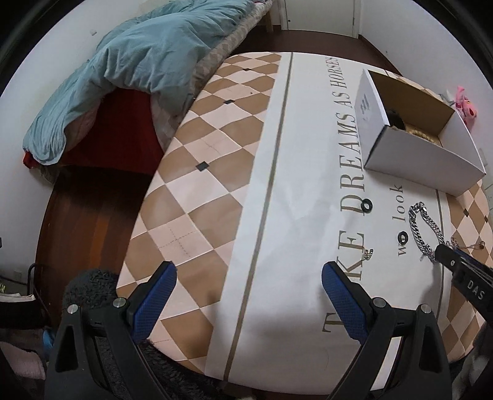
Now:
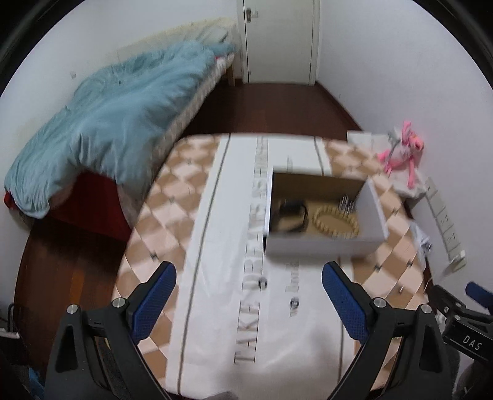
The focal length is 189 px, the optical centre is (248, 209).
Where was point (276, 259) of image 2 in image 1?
[378, 179]
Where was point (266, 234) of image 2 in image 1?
[386, 128]
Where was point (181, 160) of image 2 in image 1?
[235, 70]
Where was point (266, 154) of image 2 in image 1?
[339, 69]
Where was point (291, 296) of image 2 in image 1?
[398, 229]
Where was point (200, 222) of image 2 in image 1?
[272, 124]
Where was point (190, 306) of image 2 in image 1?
[261, 238]
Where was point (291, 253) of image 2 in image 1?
[396, 171]
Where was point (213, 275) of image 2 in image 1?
[297, 190]
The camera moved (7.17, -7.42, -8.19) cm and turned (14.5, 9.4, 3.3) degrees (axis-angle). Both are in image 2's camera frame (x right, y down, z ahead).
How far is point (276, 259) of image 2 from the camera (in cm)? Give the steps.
Same point in image 1: (378, 179)
Lens distortion: too large to triangulate
Depth by eye ≈ 28.2 cm
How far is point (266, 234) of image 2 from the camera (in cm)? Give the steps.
Same point in image 1: (386, 128)
Lens distortion: too large to triangulate
Depth by eye ≈ 23.4 cm
